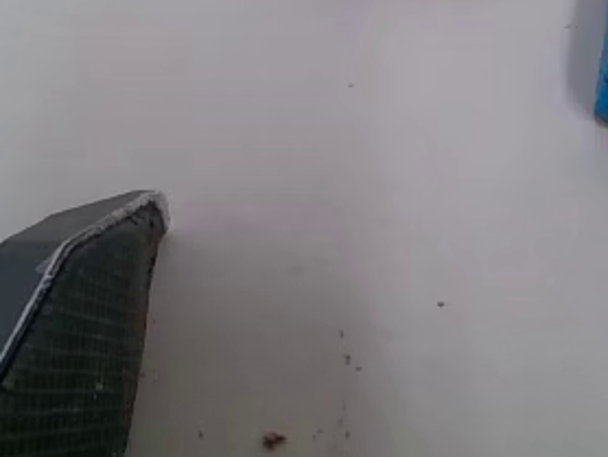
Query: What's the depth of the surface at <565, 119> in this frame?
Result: Around 11.9 cm.
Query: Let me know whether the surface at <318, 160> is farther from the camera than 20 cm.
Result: No
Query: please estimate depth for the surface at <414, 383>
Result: The surface at <414, 383> sits about 10.1 cm away.
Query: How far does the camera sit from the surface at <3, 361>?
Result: The camera is 6.6 cm from the surface at <3, 361>.
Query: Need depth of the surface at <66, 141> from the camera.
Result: Close to 11.9 cm.
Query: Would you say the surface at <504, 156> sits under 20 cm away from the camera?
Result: Yes
